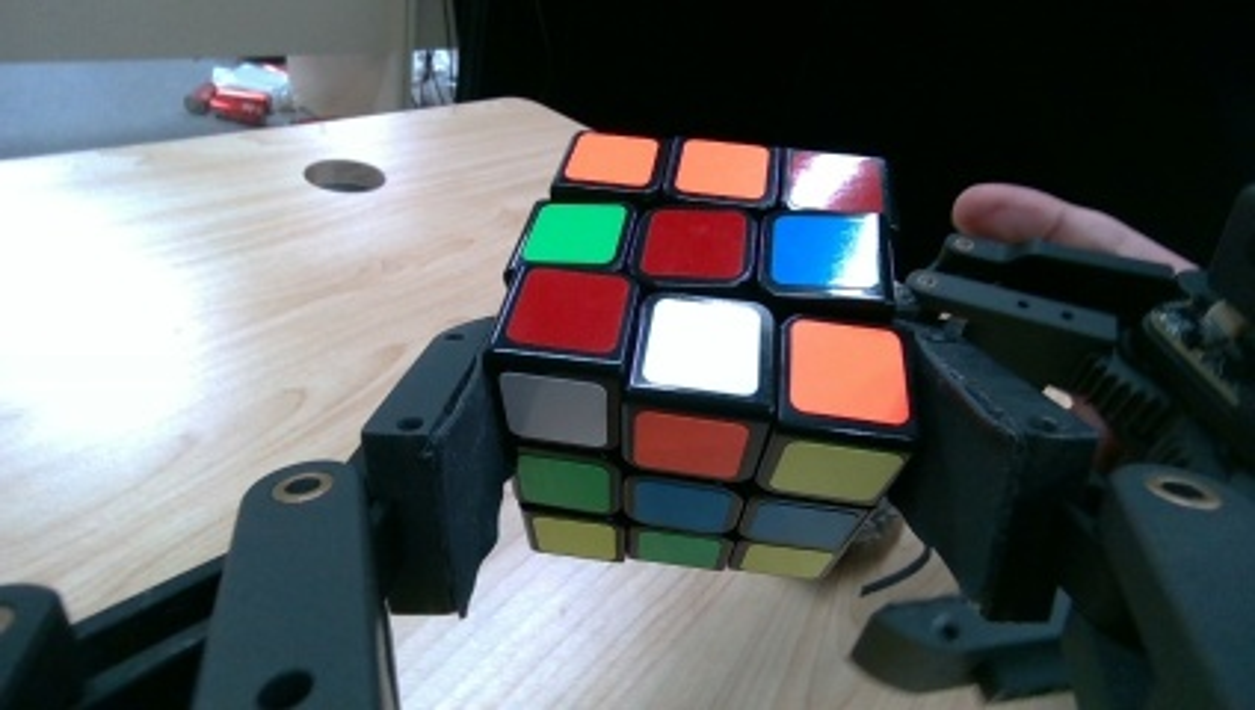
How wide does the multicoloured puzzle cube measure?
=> 2.3 inches wide.
